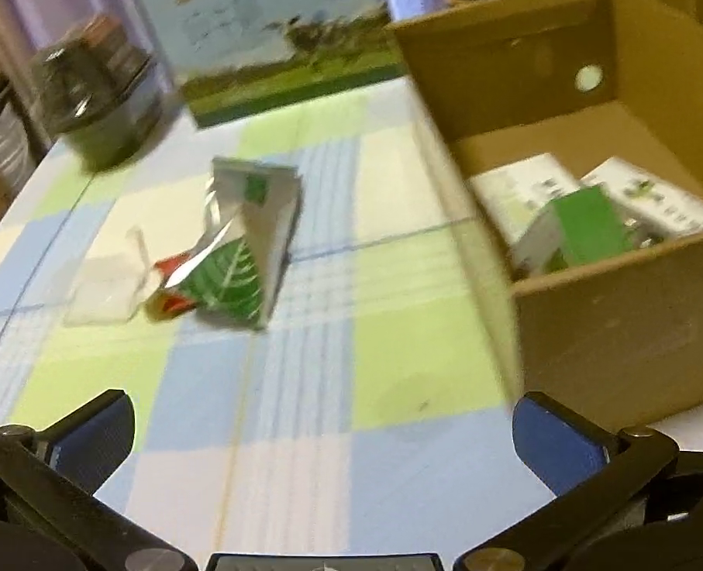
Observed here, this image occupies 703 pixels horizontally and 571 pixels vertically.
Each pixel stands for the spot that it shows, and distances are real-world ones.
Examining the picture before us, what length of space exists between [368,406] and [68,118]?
0.527m

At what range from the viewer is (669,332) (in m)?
0.229

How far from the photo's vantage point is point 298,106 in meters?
0.679

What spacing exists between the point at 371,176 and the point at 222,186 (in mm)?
136

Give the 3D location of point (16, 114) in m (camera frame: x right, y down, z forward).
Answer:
(-1.024, -0.517, 1.511)

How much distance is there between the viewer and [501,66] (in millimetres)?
478

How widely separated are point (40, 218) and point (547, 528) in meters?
0.733

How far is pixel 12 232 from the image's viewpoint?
0.654 m

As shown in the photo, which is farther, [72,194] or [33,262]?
[72,194]

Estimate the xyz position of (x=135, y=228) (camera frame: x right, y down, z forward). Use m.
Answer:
(-0.224, -0.058, 0.572)

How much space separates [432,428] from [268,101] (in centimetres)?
48.8

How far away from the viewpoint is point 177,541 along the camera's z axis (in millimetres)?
307

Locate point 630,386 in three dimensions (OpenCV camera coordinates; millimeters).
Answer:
(134, 49, 253)

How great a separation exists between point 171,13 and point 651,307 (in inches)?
23.37

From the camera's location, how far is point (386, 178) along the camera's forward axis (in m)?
0.520

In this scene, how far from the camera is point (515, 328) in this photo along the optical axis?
0.218 meters

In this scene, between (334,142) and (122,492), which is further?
(334,142)

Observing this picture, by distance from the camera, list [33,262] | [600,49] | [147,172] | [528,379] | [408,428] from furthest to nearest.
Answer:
[147,172]
[33,262]
[600,49]
[408,428]
[528,379]

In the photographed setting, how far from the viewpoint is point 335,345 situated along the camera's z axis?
1.293ft

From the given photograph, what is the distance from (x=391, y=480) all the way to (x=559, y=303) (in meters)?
0.150

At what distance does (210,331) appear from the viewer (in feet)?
1.437

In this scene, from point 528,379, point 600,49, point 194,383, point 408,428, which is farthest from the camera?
point 600,49

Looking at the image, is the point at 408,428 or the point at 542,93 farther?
the point at 542,93
